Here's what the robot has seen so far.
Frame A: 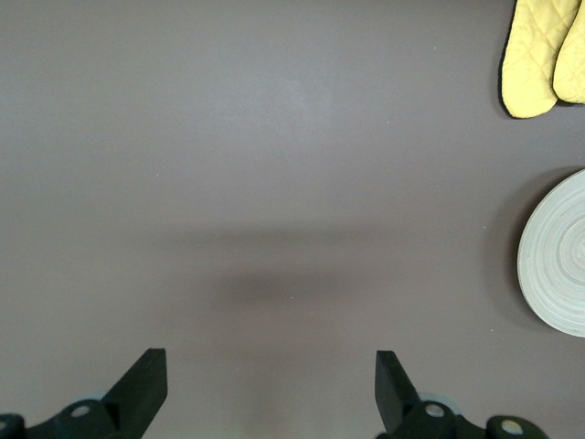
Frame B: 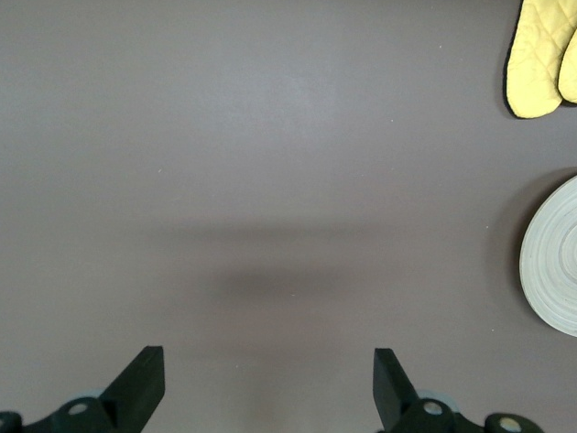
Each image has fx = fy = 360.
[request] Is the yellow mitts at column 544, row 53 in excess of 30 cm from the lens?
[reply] Yes
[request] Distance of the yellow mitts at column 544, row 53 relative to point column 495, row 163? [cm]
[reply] 17.3 cm
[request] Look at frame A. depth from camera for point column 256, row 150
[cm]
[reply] 55.2 cm
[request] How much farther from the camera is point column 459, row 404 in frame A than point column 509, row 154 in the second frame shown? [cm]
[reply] 8.5 cm
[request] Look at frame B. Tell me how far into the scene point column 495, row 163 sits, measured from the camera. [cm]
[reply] 56.8 cm
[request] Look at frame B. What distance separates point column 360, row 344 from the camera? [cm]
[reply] 61.7 cm
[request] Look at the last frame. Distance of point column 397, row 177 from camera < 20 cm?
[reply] No
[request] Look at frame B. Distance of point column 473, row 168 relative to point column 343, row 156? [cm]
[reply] 21.2 cm
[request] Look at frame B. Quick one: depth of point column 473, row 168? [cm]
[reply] 56.8 cm
